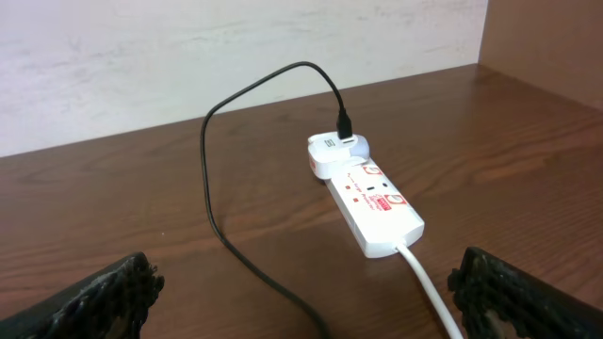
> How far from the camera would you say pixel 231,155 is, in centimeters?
46.4
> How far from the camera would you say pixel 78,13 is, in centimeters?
46.5
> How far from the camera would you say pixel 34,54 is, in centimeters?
47.7
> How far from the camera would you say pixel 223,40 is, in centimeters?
53.2
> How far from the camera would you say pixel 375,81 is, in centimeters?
64.4
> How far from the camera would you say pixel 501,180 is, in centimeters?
35.5
